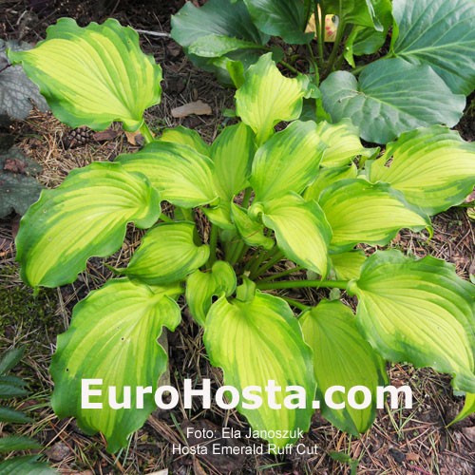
farther item, the pine cone vs the variegated hosta leaf located at (113, 356) ... the pine cone
the large dark green leaf located at (391, 100) camera range ... 0.966 metres
depth at the wood chip located at (192, 109) ... 1.023 metres
the variegated hosta leaf located at (113, 356) width (real) ... 0.104 metres
approx. length of the large dark green leaf located at (391, 100) ... 0.179 metres
